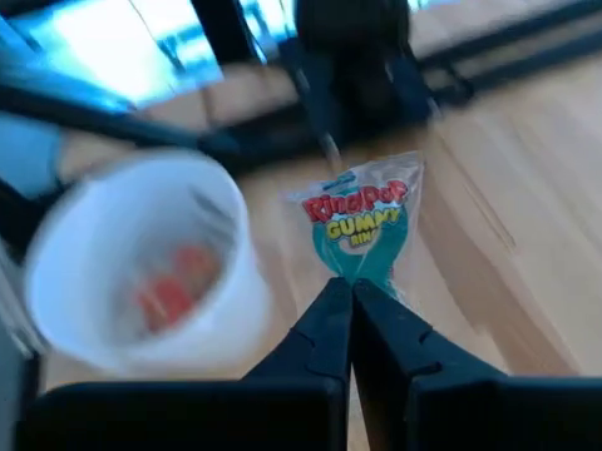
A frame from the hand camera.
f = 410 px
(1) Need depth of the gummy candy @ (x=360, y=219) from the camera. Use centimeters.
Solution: Close to 11.6cm.
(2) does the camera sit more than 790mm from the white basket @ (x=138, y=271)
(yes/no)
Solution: No.
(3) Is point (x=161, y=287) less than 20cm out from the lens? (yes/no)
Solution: No.
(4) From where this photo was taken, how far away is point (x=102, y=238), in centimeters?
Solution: Close to 30.9cm.
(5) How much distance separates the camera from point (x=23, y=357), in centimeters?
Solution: Roughly 36.9cm from the viewpoint.
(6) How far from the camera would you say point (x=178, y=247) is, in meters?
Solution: 0.344m from the camera.
